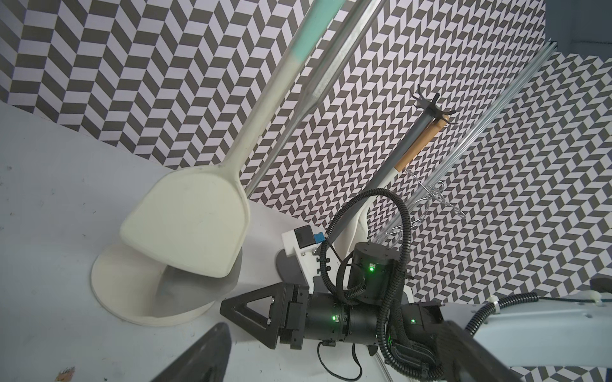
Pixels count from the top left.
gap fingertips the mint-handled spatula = 17.0 centimetres
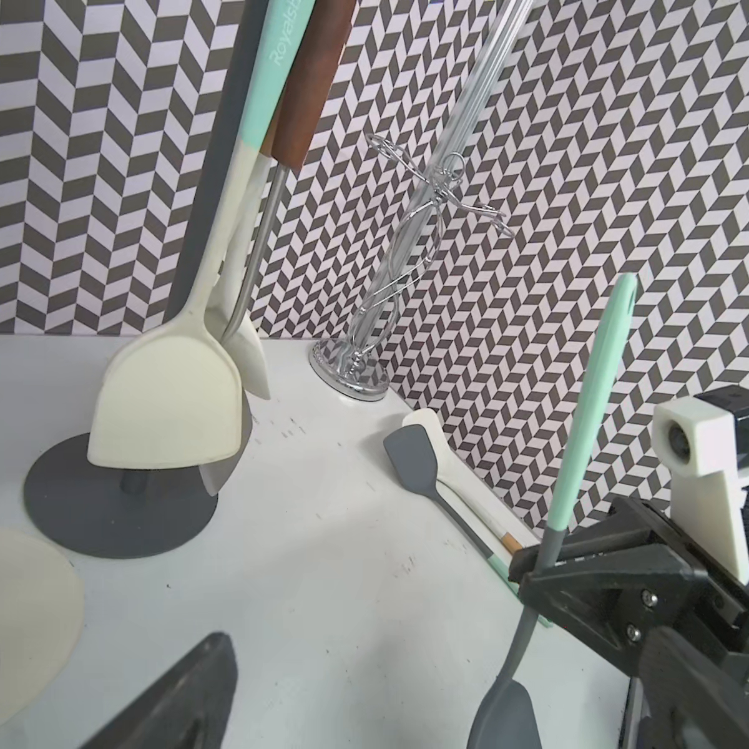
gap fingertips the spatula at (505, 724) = 22.0 centimetres
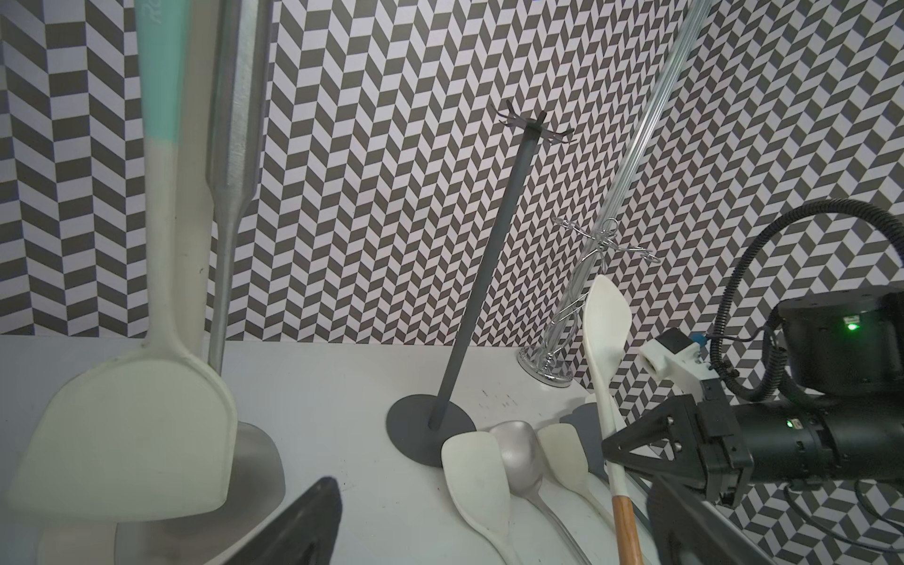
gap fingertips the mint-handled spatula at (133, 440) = 23.0 centimetres
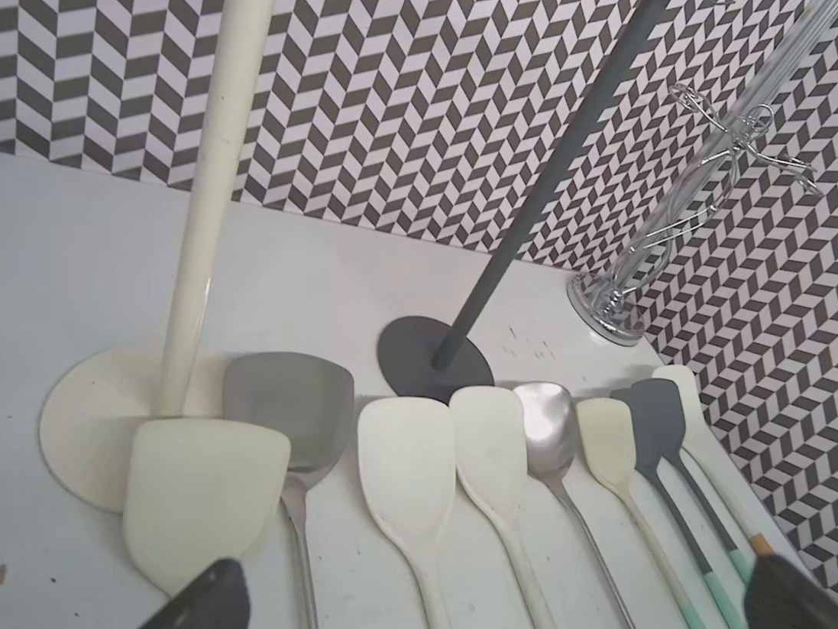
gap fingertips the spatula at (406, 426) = 37.2 centimetres
